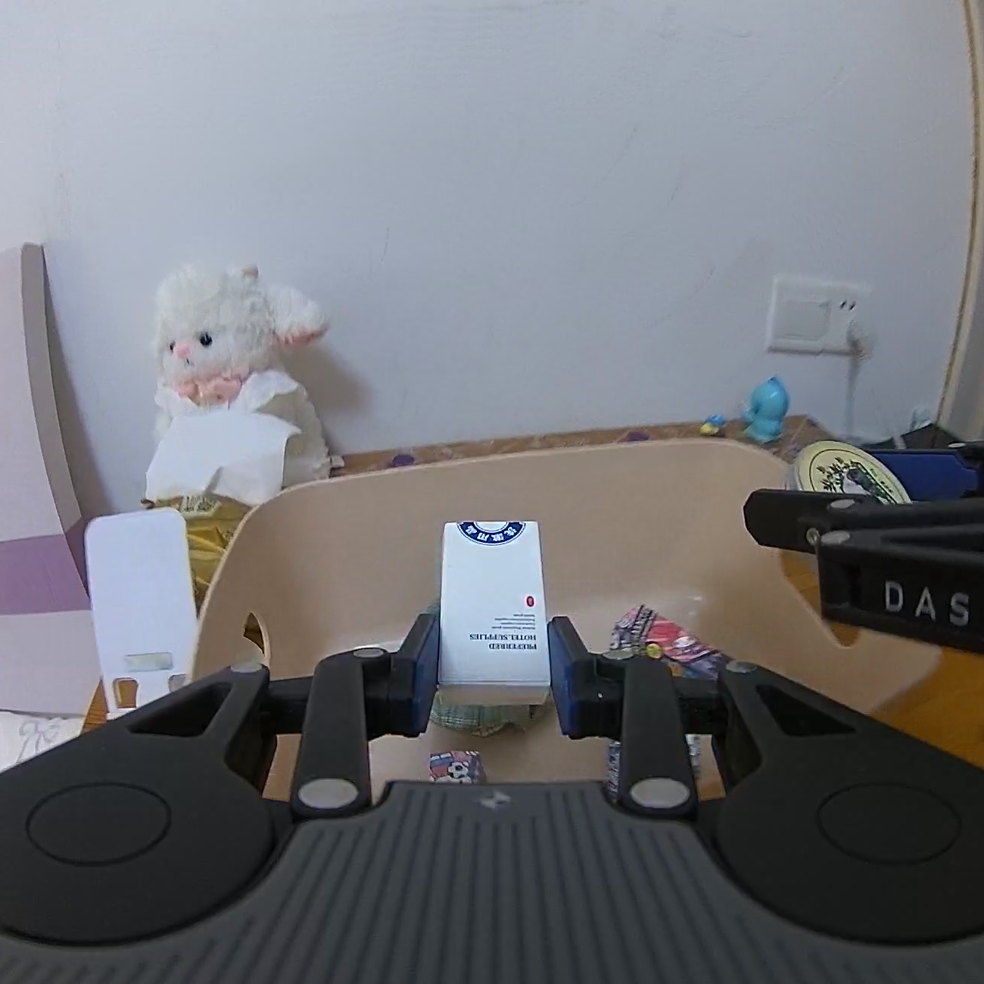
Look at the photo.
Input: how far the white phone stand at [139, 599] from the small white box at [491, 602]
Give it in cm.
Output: Estimated: 21.5 centimeters.
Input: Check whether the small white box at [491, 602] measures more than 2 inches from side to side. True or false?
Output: false
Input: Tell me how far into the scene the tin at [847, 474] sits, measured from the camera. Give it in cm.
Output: The depth is 15.6 centimeters.
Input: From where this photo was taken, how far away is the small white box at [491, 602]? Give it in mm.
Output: The depth is 152 millimeters.
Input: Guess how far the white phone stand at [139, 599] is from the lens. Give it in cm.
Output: It's about 25.3 centimeters away.
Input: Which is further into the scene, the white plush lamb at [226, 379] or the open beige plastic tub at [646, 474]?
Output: I think the white plush lamb.
